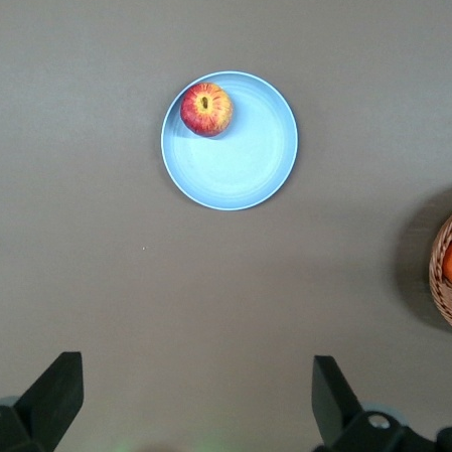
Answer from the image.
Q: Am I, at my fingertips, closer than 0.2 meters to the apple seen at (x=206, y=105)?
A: No
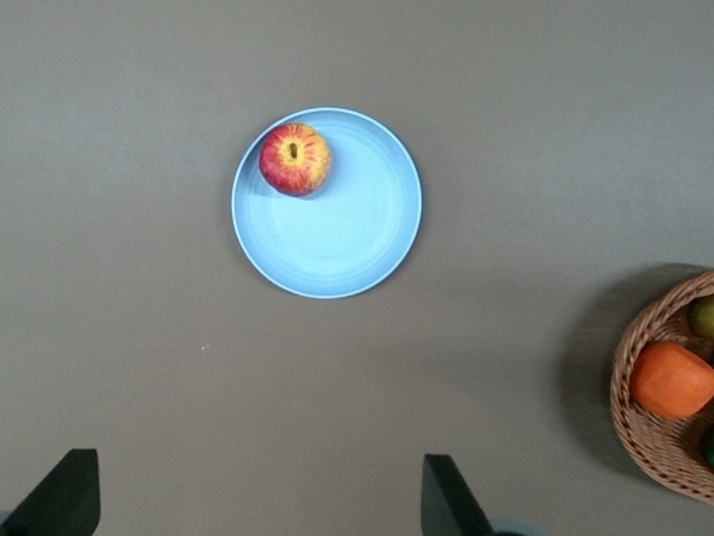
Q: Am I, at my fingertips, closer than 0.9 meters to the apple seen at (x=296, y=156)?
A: Yes
